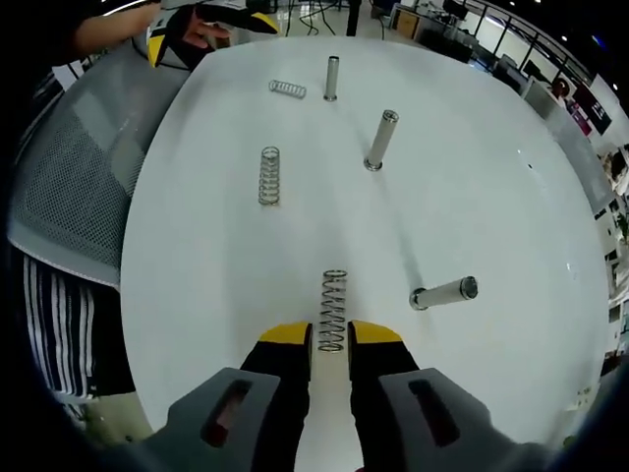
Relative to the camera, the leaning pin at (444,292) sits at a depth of 0.096 meters.
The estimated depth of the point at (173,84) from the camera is 0.242 meters.
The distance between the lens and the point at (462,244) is 0.148 meters.
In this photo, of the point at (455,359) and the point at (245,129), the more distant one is the point at (245,129).
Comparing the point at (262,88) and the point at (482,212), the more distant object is the point at (262,88).
